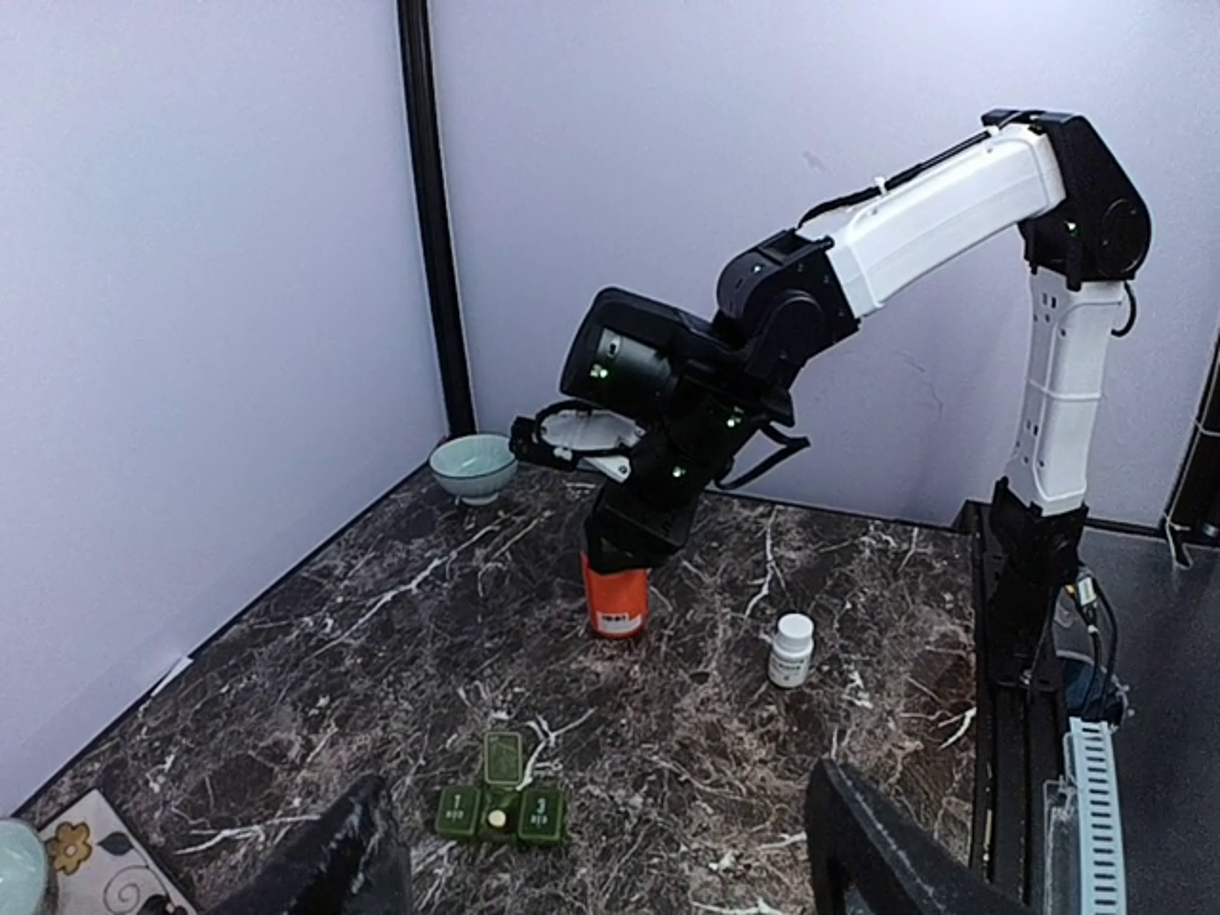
Suppose the floral tile at [107, 875] gets packed so it sits right over the bottle at [793, 633]. In the photo, does the floral tile at [107, 875] move right or left?
a. left
b. right
b. right
If the bottle at [793, 633] is nudged a bit to the left in the camera view, does the horizontal gap between it and the floral tile at [107, 875] shrink?
a. no
b. yes
b. yes
